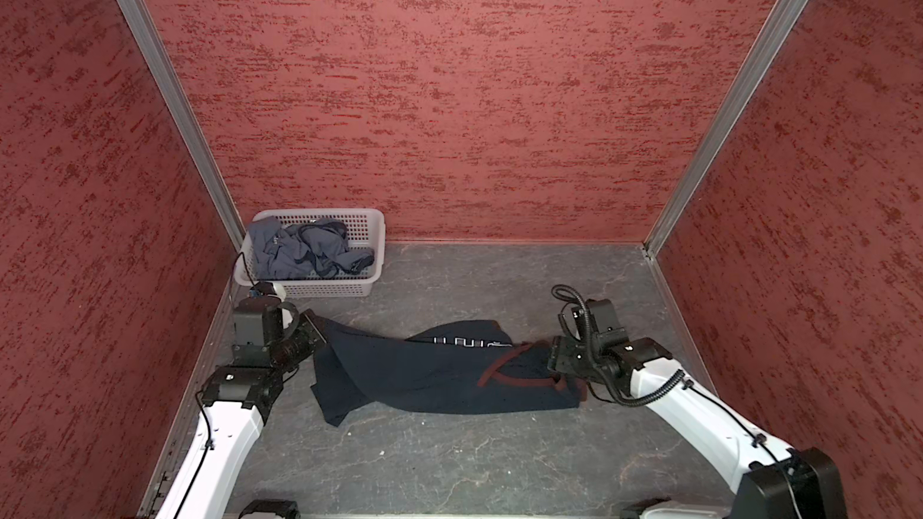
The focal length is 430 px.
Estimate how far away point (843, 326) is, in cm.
70.5
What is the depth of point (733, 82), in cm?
91.9
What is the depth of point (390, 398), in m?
0.92
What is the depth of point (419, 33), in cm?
83.4
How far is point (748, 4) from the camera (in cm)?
80.9
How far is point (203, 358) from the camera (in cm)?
104.6
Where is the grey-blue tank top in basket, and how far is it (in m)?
(279, 248), 1.108 m
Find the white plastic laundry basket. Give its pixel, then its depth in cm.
(365, 228), 120.4 cm
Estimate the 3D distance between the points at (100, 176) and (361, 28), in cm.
53.9
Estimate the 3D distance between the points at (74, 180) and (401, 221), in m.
0.71
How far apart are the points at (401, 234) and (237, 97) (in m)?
0.54
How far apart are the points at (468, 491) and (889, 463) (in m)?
0.64
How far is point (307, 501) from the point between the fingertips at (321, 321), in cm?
33.7
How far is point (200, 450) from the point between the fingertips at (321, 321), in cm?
35.4
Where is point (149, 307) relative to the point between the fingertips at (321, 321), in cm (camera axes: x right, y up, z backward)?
-36.1, 2.2, -6.0
